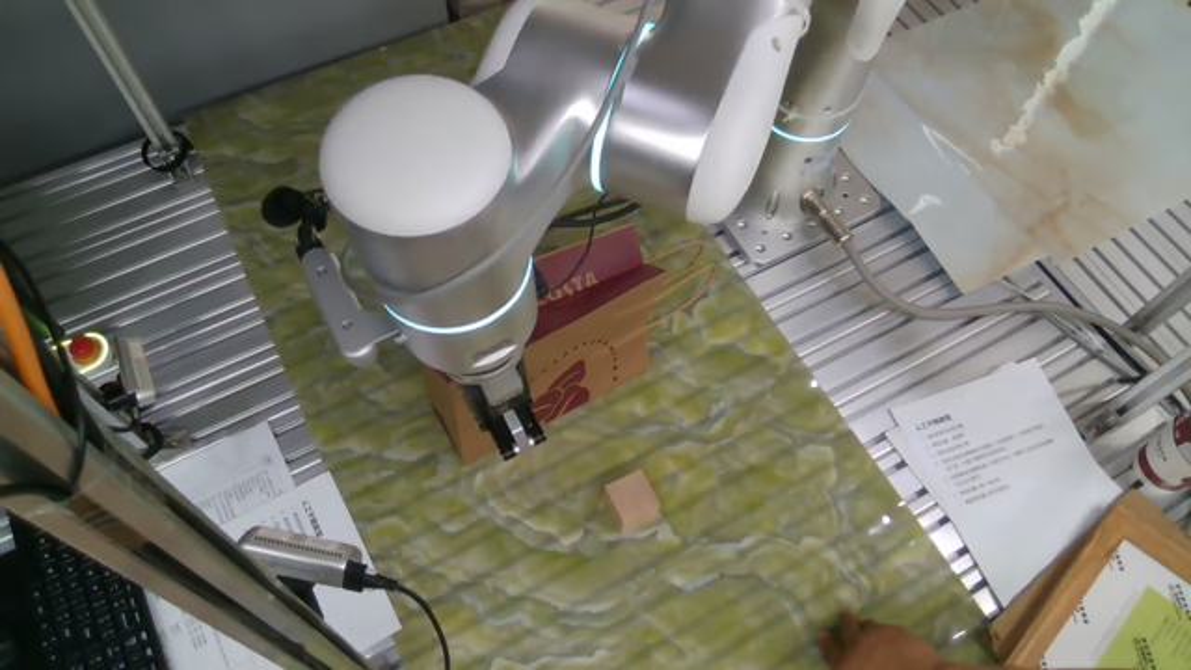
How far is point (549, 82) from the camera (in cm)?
44.9
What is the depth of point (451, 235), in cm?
42.3
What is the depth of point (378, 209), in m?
0.397
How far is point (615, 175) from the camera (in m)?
0.493
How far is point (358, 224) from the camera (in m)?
0.420
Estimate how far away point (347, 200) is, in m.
0.401
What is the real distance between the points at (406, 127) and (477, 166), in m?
0.035
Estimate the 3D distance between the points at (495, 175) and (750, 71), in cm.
15.6
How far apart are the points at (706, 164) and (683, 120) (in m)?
0.027
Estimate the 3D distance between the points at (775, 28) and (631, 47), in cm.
7.9
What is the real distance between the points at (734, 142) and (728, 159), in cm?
0.9
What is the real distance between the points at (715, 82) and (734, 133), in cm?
2.9
